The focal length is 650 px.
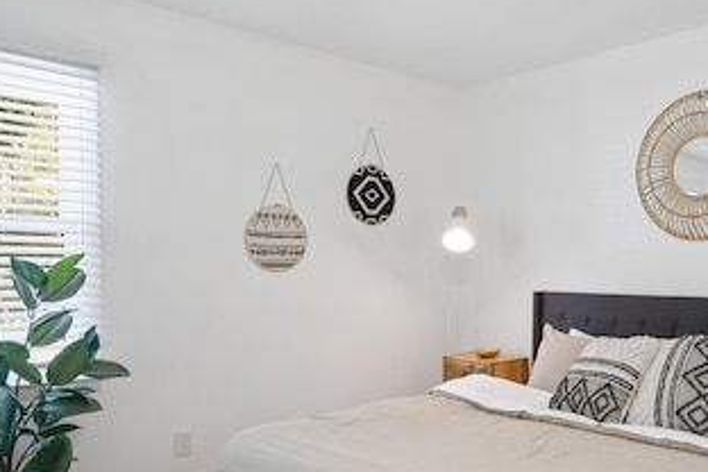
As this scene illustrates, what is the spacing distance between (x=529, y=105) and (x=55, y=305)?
2950 millimetres

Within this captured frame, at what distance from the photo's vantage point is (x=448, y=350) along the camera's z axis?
188 inches

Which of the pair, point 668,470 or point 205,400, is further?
point 205,400

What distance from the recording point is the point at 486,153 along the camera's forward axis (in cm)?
463

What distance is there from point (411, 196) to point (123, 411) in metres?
2.20

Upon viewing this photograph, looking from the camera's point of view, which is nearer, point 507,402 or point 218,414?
point 507,402

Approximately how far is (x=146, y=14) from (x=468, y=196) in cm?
230

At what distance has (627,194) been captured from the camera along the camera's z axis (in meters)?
3.63

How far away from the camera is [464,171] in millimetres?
4810

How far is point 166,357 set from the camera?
366 centimetres

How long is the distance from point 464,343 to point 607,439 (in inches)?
91.3

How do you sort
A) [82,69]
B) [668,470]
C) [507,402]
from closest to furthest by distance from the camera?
[668,470] < [507,402] < [82,69]

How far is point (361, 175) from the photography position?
434 centimetres

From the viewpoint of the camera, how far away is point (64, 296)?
3.04m

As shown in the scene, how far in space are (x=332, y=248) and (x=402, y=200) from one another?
0.66 m

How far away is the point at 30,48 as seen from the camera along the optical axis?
336cm

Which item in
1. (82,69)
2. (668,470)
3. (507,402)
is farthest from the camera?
(82,69)

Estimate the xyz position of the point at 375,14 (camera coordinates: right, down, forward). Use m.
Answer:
(0.14, -1.15, 3.53)

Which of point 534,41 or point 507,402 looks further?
point 534,41

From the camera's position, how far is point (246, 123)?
13.0 ft

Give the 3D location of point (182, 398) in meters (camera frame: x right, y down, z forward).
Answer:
(-0.86, 0.87, 3.69)

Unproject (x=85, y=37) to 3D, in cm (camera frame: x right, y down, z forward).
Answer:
(-122, -93, 352)

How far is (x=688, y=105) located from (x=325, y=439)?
101 inches
